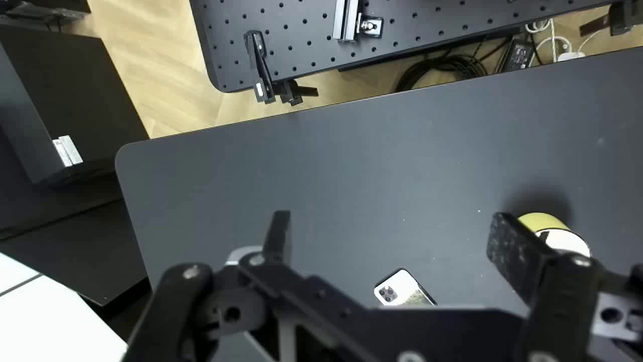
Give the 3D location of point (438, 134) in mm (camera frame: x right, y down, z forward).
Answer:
(183, -77, 588)

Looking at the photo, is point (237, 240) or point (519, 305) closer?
point (519, 305)

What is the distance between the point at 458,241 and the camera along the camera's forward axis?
2.039ft

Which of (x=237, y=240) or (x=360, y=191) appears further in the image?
(x=237, y=240)

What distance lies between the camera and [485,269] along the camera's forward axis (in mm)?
621

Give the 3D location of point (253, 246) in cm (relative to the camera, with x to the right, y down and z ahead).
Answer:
(-13.8, 12.6, 72.7)

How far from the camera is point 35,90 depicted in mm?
1228

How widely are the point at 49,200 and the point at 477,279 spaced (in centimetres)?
140.7

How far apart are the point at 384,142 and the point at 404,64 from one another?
753 mm

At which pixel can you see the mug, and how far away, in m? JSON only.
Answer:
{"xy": [542, 221], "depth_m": 0.530}

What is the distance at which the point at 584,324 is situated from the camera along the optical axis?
0.271 ft

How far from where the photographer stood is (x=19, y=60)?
120.5cm

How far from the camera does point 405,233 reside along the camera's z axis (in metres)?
0.643

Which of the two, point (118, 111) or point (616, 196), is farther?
point (118, 111)

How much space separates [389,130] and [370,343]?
55.5 cm

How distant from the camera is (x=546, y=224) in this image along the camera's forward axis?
515 millimetres

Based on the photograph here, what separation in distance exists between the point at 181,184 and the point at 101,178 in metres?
1.009

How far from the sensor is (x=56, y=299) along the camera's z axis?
3.522 feet
